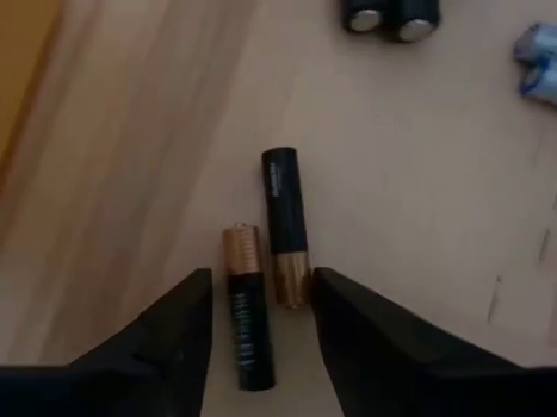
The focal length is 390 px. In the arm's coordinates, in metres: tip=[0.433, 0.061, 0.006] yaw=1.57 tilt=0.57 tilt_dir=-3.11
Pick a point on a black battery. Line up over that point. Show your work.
Black battery: at (249, 307)
Going straight down, the gripper lands at: (260, 285)
Gap right in the picture ≈ -0.003 m
Gap up in the picture ≈ -0.006 m
Picture right, in the arm's axes = (cos(yaw), sin(yaw)) = (cos(1.57), sin(1.57)) = (0.001, 1.000)
Picture up, in the arm's axes = (-sin(yaw), cos(yaw)) = (-1.000, 0.001)
Move = gap right × picture right + gap up × picture up = -0.003 × (0.001, 1.000) + (-0.006) × (-1.000, 0.001) = (0.006, -0.003) m
Target = tip + move = (0.433, 0.061) + (0.006, -0.003) = (0.439, 0.058) m
Distance to move = √(0.006² + (-0.003)²) = 0.007 m
Lined up before the move (within 0.02 m)? 0.007 < 0.02, so yes
